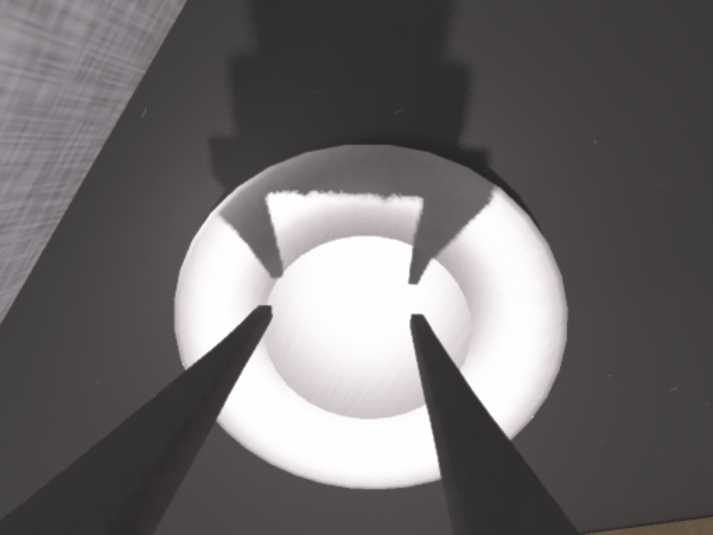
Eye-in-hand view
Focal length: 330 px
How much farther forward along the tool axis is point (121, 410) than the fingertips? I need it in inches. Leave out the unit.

1.3

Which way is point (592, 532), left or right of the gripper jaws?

right

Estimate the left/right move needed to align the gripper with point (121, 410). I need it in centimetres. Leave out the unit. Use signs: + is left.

15.4

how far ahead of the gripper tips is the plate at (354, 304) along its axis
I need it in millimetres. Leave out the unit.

27

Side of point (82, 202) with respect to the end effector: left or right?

left

